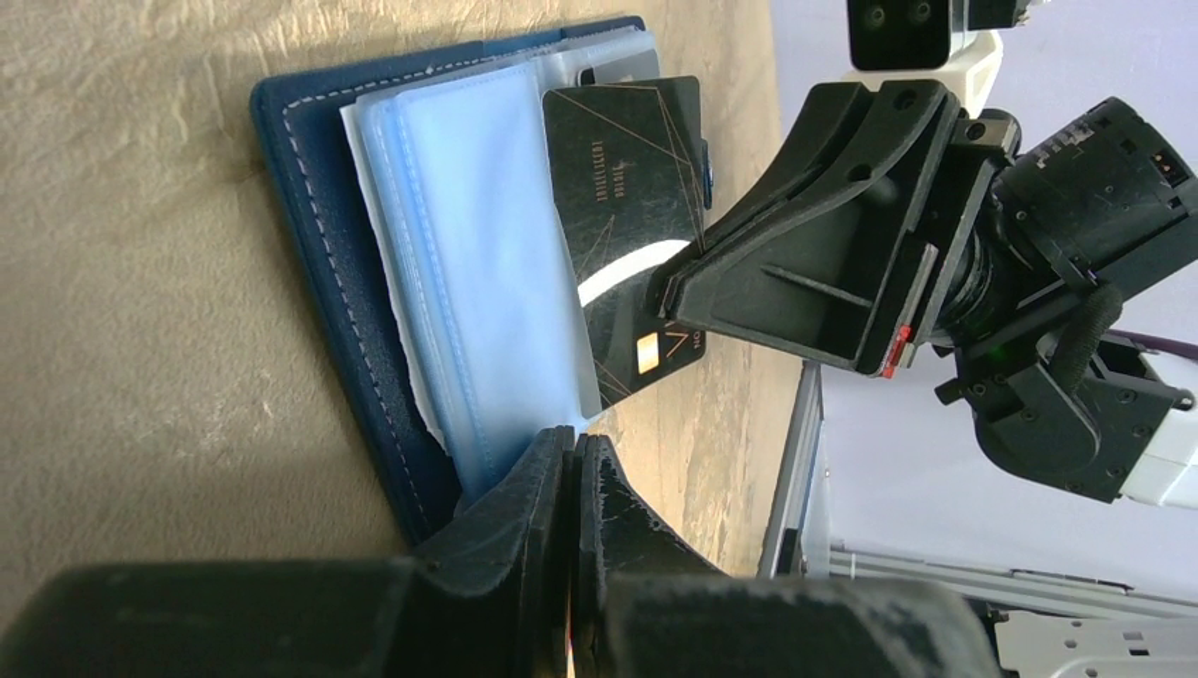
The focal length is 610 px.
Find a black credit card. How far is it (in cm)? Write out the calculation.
Pixel: (622, 127)
Edges: (619, 84), (649, 383)
Size in pixels = √((649 - 619)² + (383 - 84)²) = 301 px
True size ≈ 8.5 cm
Depth = focal length × true size / size in pixels = 610 × 8.5 / 301 = 17.2 cm
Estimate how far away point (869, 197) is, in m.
0.21
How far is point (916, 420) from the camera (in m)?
0.62
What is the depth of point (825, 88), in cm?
22.9
